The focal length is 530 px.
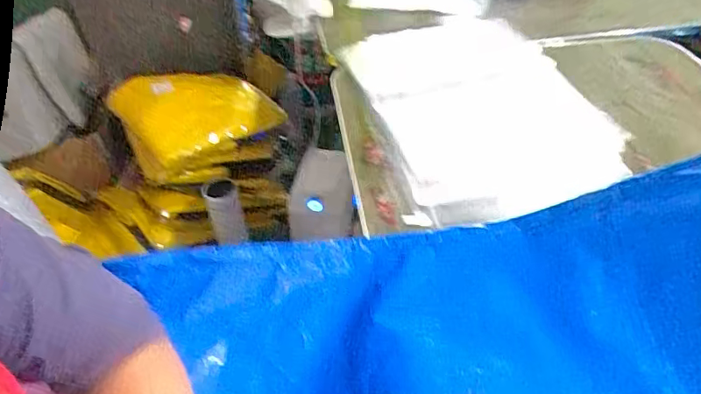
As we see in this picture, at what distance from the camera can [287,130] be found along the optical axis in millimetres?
1018

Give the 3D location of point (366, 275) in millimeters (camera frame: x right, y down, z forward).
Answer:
(15, 75, 502)

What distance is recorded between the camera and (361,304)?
1.595 ft

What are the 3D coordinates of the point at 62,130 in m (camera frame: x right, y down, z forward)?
(-0.552, -0.129, 1.011)

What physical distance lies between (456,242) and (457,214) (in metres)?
0.108

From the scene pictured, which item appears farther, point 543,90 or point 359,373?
point 543,90

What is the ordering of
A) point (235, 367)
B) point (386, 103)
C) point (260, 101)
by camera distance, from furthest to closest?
point (260, 101), point (386, 103), point (235, 367)

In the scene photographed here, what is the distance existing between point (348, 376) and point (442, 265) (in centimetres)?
13.4

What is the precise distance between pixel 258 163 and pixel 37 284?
2.561 ft

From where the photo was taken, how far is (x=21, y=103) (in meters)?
0.960

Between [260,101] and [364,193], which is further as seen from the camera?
[260,101]

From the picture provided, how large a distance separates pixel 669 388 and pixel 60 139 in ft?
3.403

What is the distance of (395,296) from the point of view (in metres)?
0.486

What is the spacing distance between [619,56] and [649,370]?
668 mm

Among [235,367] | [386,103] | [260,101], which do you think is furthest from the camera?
[260,101]

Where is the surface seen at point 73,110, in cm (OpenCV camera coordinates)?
(-54.7, -17.0, 103.9)

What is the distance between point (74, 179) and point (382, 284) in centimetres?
81.9

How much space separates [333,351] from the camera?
1.549ft

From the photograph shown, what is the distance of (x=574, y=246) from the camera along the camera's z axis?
0.488 meters

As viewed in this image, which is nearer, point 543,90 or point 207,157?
point 543,90

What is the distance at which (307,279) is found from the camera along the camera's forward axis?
1.614 feet

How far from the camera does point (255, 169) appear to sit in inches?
42.00

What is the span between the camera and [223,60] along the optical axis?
1280 millimetres
